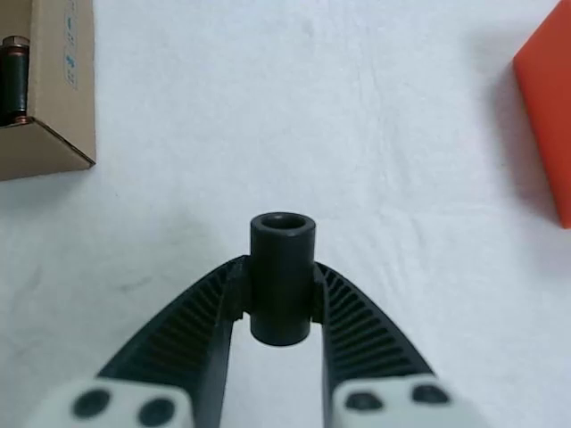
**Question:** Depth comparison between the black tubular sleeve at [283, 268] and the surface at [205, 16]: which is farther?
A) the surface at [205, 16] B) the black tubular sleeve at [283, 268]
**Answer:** A

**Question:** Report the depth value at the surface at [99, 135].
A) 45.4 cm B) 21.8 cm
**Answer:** B

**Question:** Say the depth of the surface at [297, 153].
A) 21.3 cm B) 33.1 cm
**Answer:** A

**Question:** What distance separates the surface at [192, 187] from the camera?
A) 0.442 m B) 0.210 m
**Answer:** B

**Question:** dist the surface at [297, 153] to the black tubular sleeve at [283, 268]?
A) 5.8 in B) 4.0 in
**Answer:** B

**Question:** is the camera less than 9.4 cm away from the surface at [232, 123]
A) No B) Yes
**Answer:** A

